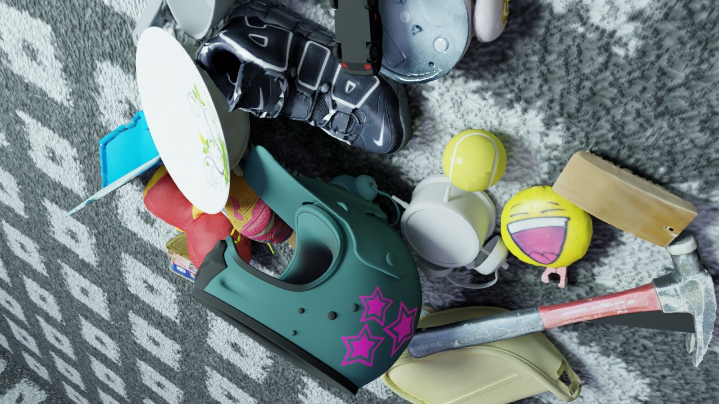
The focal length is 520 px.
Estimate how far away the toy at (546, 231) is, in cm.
54.8
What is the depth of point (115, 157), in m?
0.777
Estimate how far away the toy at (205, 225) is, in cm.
84.5
